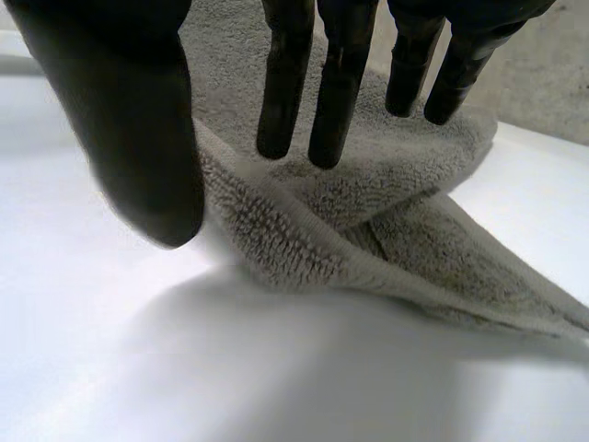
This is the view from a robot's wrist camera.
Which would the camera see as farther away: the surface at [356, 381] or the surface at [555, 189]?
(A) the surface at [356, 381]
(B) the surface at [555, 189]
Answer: B
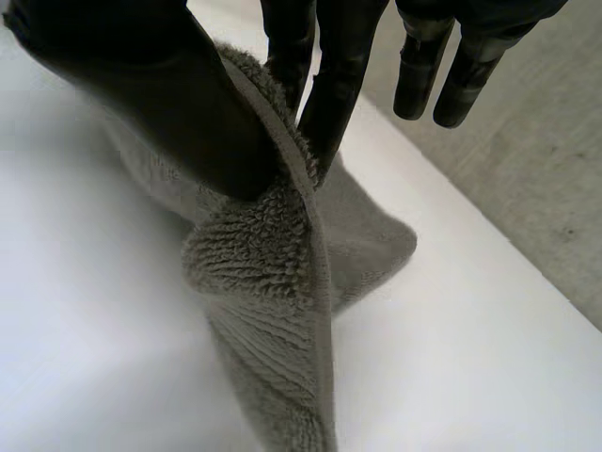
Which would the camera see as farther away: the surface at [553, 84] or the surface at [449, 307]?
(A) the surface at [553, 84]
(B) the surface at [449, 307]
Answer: A
